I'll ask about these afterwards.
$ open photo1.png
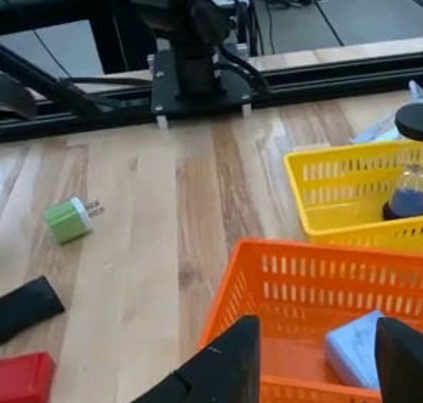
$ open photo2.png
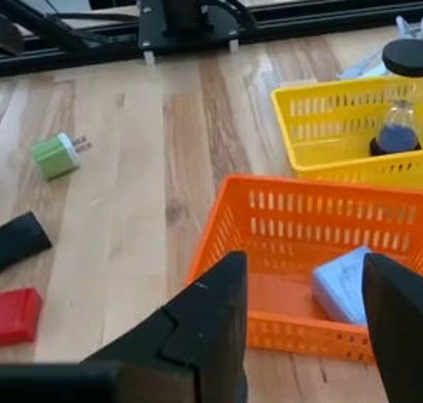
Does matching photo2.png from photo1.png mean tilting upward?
No
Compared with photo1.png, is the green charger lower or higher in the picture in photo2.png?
Higher
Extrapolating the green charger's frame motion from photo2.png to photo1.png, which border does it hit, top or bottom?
Bottom
